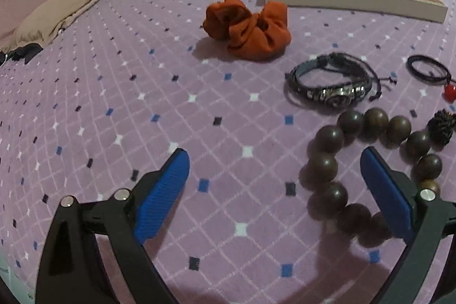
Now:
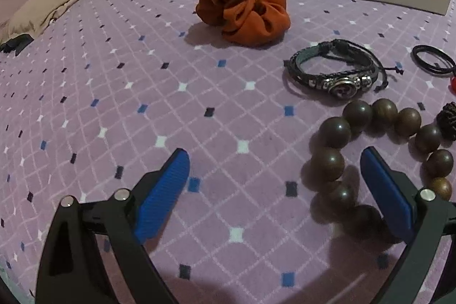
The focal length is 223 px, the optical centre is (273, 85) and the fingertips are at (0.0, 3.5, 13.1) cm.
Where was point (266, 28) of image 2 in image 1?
[269, 44]
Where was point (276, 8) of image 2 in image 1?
[277, 24]
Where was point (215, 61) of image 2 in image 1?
[222, 74]
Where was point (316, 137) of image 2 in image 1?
[312, 143]
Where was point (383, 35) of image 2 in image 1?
[379, 46]
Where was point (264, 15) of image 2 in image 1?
[267, 31]
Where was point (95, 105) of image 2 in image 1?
[110, 114]
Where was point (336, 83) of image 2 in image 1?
[332, 94]
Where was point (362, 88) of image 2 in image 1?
[356, 98]
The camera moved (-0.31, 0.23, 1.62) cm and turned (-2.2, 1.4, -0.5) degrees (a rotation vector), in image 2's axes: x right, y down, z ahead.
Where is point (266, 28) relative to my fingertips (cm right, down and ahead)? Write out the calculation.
In image 1: (269, 44)
Lens distortion: small
Without the rotation = (269, 44) rotated by (2.2, -1.4, 0.5) degrees = (264, 35)
Disparity in y = 35 - 28 = 7 px, too small to triangulate
Depth ≈ 19.0 cm
Right of the camera = (x - centre x) × depth / focal length = (266 - 273) × 19.0 / 223 = -0.6 cm
Down from the camera = (y - centre y) × depth / focal length = (28 - 85) × 19.0 / 223 = -4.9 cm
Offset = (right, down, depth) - fingertips = (-0.6, -4.9, 19.0) - (0.0, 3.5, 13.1) = (-0.6, -8.4, 5.9) cm
Would the fingertips close on that exact spot? no
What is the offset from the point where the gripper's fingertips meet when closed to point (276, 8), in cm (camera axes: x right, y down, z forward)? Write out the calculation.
In image 1: (277, 24)
Lens distortion: small
Without the rotation = (277, 24) rotated by (2.2, -1.4, 0.5) degrees = (272, 15)
Disparity in y = 15 - 8 = 7 px, too small to triangulate
Depth ≈ 19.9 cm
Right of the camera ≈ 0.2 cm
Down from the camera ≈ -7.1 cm
Offset = (right, down, depth) - fingertips = (0.2, -7.1, 19.9) - (0.0, 3.5, 13.1) = (0.2, -10.6, 6.8) cm
Would the fingertips close on that exact spot? no
